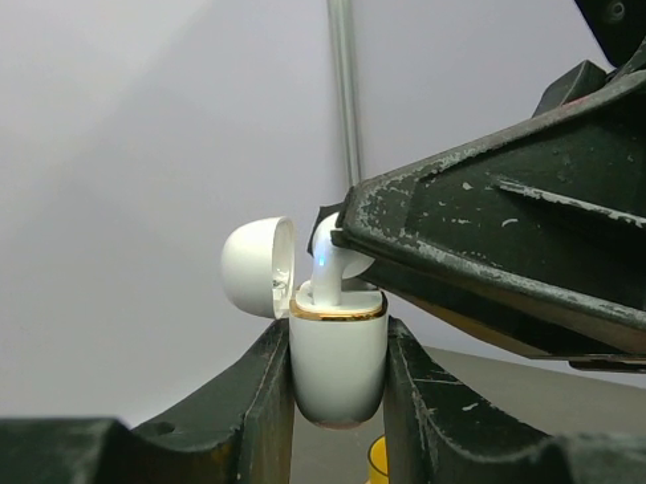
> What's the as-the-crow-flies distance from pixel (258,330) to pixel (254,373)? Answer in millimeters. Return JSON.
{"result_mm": 859}
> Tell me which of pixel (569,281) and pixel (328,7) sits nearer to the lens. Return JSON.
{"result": "pixel (569,281)"}
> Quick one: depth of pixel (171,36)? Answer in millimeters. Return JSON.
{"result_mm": 802}
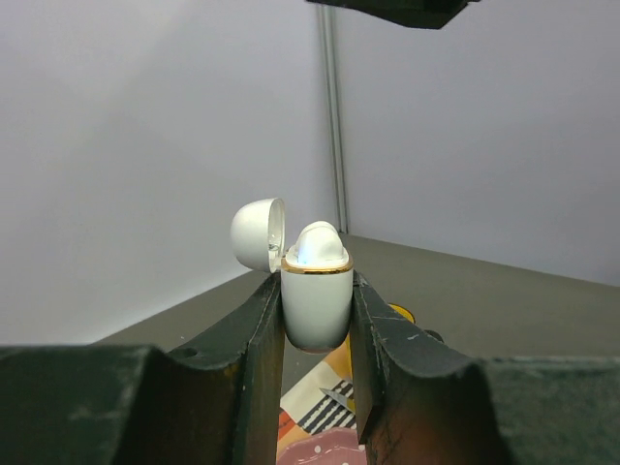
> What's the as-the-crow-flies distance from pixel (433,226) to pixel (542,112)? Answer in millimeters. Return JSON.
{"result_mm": 338}
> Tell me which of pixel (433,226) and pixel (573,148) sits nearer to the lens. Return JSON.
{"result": "pixel (573,148)"}
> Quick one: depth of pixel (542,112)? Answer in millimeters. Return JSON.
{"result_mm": 703}
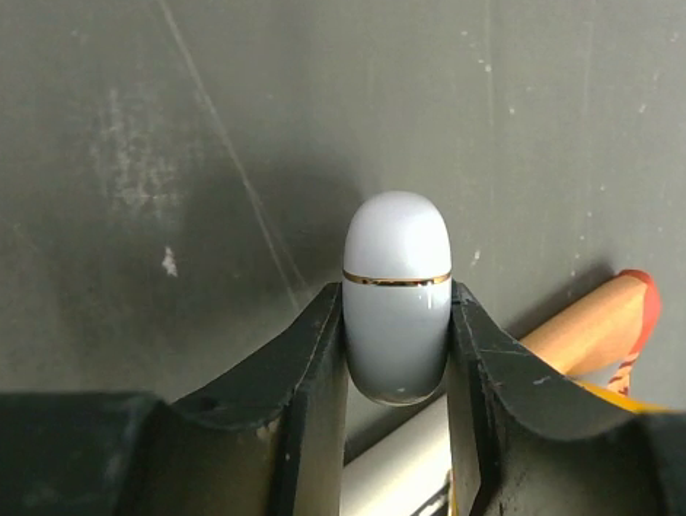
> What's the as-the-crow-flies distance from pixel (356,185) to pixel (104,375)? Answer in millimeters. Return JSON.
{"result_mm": 77}
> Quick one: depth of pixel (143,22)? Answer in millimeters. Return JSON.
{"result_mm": 114}
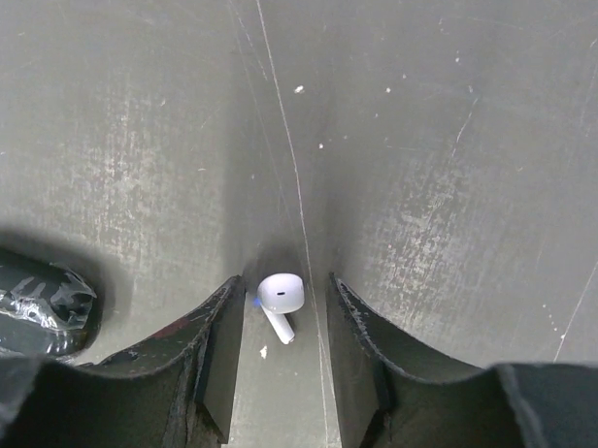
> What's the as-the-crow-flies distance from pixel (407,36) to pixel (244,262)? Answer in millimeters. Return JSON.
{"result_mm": 98}
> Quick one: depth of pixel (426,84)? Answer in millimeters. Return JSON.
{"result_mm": 128}
